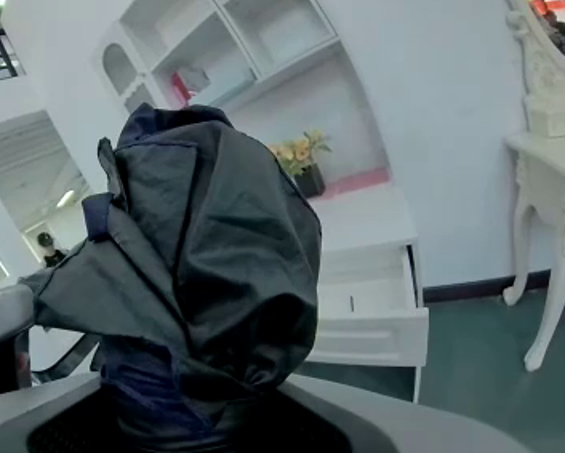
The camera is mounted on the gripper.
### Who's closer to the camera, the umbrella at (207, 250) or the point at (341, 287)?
The umbrella at (207, 250)

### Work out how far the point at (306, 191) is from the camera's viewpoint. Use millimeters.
1057 millimeters

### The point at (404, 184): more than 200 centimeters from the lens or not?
No

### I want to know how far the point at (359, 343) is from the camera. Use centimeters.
48 centimeters

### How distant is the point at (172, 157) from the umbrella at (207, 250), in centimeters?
4 centimeters

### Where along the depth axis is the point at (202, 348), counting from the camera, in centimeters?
7 centimeters

